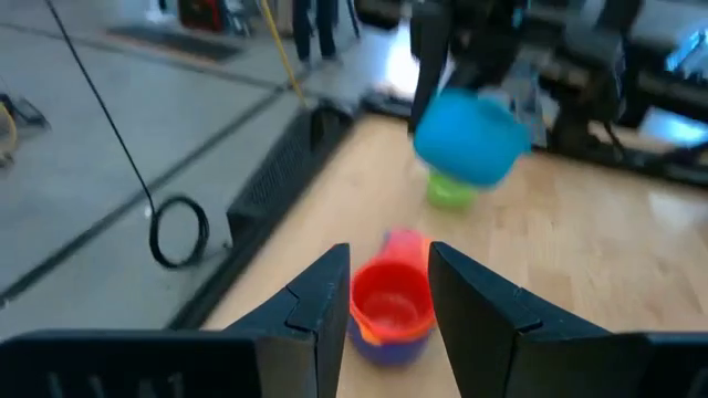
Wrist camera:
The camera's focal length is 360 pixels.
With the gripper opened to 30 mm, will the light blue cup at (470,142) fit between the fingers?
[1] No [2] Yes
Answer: [1]
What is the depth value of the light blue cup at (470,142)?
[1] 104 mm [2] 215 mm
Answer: [2]
